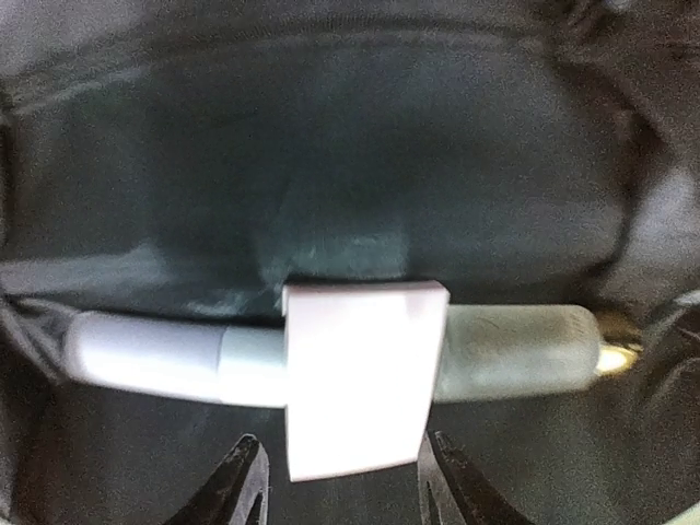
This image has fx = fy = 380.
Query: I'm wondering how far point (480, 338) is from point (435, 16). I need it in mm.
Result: 107 millimetres
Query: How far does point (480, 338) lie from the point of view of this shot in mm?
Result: 128 millimetres
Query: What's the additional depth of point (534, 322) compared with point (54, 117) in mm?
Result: 33 millimetres
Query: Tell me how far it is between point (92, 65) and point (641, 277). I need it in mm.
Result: 207 millimetres
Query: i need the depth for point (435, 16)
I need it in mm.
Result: 89 millimetres
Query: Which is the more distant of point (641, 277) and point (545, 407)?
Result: point (545, 407)
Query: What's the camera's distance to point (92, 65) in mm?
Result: 91 millimetres
